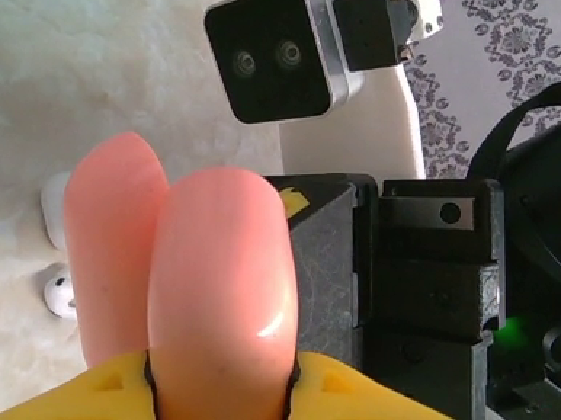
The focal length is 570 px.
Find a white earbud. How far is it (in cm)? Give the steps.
Position in the image: (60, 295)
Edges: (55, 276), (62, 318)
Span in the image = sqrt((62 - 55)^2 + (318 - 276)^2) = 43 px
Real span ≈ 2.1 cm
Depth = focal length * real span / span in the image = 570 * 2.1 / 43 = 27.8 cm
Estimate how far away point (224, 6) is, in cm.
17.9
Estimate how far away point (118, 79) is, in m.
0.394
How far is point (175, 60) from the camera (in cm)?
45.9
